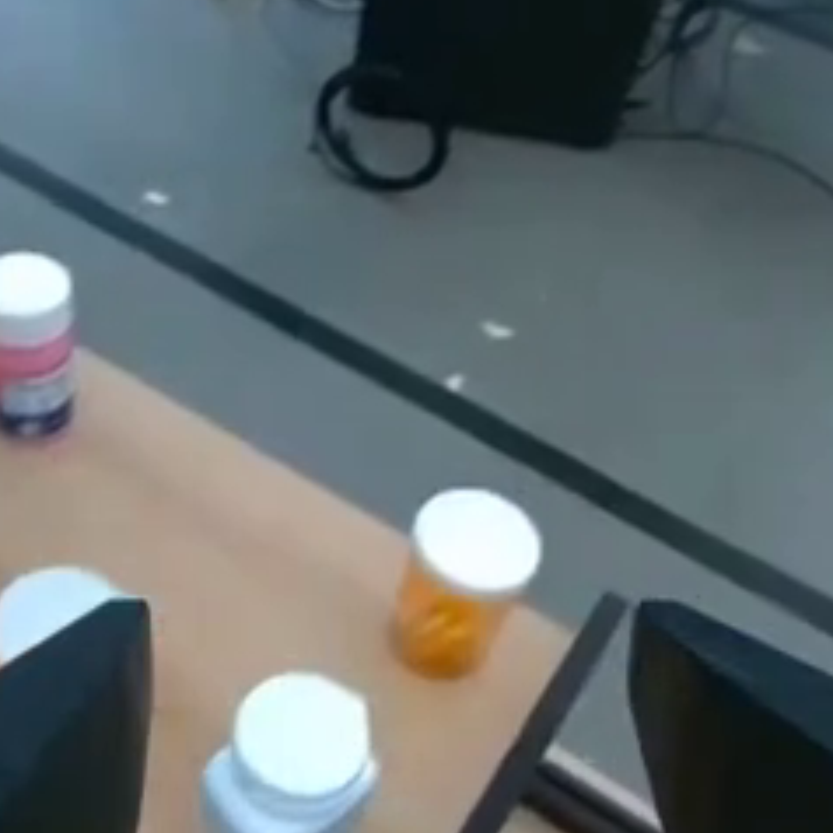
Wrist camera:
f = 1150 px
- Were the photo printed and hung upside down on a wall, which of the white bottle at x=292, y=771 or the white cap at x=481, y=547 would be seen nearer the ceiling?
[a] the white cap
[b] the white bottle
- [b]
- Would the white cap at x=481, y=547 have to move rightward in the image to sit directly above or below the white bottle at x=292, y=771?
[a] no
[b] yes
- [a]
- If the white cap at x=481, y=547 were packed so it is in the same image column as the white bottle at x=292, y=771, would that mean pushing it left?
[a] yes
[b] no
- [a]
